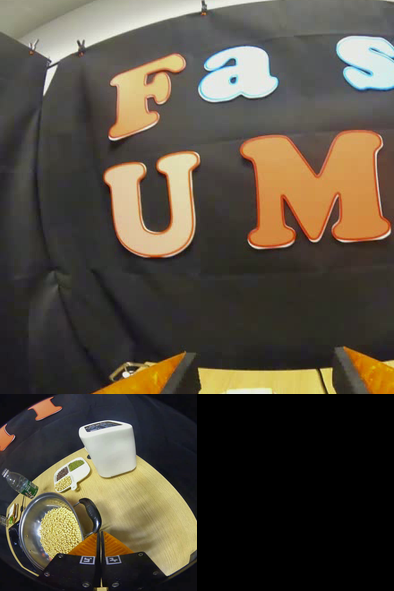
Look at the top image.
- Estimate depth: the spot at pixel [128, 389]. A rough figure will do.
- I'd say 9 cm.
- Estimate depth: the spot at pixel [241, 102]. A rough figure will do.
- I'd say 72 cm.
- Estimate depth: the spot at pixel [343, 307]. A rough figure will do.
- I'd say 57 cm.
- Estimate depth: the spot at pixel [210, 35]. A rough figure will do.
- I'd say 79 cm.
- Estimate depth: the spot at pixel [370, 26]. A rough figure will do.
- I'd say 61 cm.
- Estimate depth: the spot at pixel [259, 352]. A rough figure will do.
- I'd say 63 cm.
